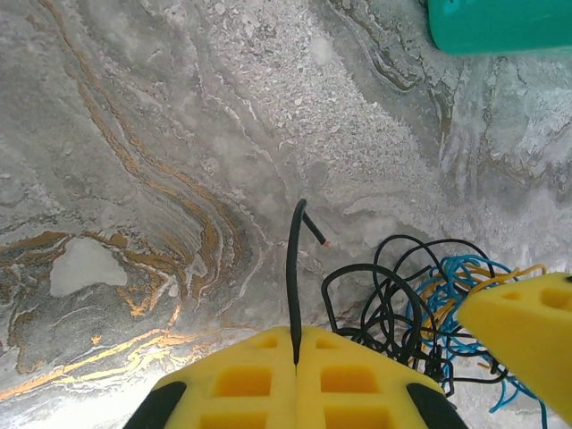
Please verify whether the lens is less than 10 centimeters from the surface at (x=406, y=339).
No
I'd like the distance from the camera to the surface at (x=239, y=214). [centimetres]
The distance from the camera to the surface at (x=239, y=214) is 13.9 centimeters.
Camera-wise, the surface at (x=65, y=200) or the surface at (x=186, y=263), which is closer?
Looking at the surface at (x=65, y=200) and the surface at (x=186, y=263), the camera sits closer to the surface at (x=65, y=200).
Please report the distance between the lens and the surface at (x=151, y=205). [centimetres]
Seen from the camera, the surface at (x=151, y=205) lies at a depth of 12.0 centimeters.
What is the range offset of the surface at (x=288, y=322) behind the surface at (x=105, y=305) (centimetres)?
The depth offset of the surface at (x=288, y=322) relative to the surface at (x=105, y=305) is 4.1 centimeters.
